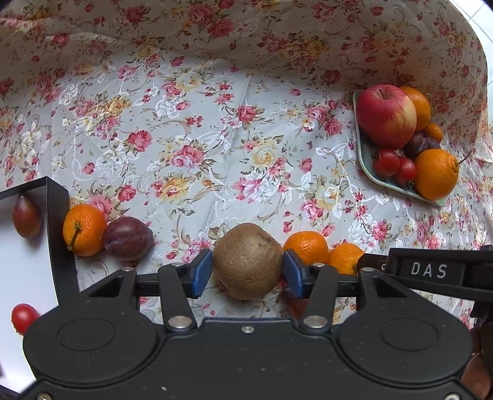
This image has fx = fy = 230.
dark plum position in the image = x=128, y=238
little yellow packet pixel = no little yellow packet in this image
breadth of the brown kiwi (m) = 0.05
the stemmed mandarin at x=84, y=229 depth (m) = 0.14
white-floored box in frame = true
